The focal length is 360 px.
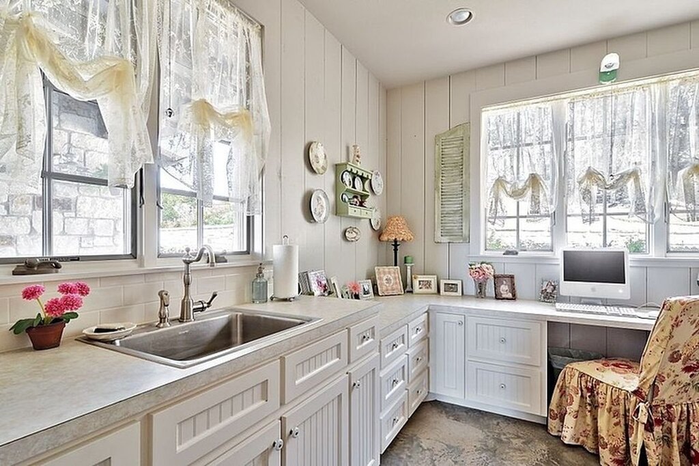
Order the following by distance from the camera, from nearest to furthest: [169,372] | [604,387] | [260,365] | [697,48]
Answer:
1. [169,372]
2. [260,365]
3. [604,387]
4. [697,48]

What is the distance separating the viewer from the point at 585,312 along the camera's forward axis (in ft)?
7.96

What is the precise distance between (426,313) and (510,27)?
2140 mm

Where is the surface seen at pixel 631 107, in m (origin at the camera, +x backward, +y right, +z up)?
(-2.64, 2.07, 0.92)

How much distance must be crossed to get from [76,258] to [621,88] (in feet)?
11.5

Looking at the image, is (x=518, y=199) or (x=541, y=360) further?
(x=518, y=199)

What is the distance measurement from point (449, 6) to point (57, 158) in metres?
2.29

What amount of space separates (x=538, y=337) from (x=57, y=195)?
2.72m

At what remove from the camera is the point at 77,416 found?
0.68 meters

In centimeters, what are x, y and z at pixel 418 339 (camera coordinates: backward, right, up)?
(-260, 50, -77)

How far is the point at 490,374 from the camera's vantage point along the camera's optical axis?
2.60 meters

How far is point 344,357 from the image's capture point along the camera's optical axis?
1577mm

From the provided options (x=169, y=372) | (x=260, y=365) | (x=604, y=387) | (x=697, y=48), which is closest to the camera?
(x=169, y=372)

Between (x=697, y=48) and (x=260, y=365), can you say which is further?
(x=697, y=48)

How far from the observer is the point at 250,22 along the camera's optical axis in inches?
76.3

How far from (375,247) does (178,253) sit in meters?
2.04

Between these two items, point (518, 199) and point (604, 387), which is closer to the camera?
point (604, 387)

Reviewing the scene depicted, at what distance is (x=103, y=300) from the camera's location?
4.21 feet

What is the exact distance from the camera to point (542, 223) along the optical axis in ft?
9.70

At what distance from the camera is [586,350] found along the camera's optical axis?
274 centimetres

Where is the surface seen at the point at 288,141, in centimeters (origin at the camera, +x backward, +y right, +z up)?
(-221, -38, 56)

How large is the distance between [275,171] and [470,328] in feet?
5.85

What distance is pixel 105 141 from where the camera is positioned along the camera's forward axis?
4.43 ft
